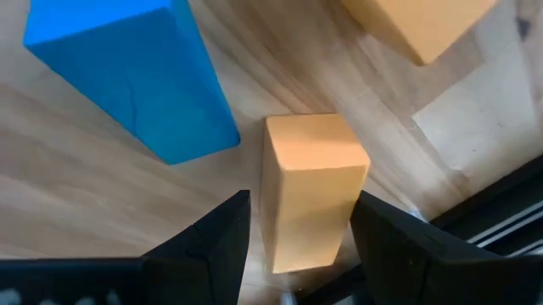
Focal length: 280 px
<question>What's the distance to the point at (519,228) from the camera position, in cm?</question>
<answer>17.2 cm.</answer>
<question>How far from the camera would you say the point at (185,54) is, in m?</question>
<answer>0.063 m.</answer>
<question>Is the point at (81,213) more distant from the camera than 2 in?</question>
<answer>Yep.</answer>
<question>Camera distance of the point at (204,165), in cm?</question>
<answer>11.6 cm.</answer>
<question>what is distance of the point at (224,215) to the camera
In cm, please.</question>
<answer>8.2 cm.</answer>
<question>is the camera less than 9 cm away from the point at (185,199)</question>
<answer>Nope.</answer>
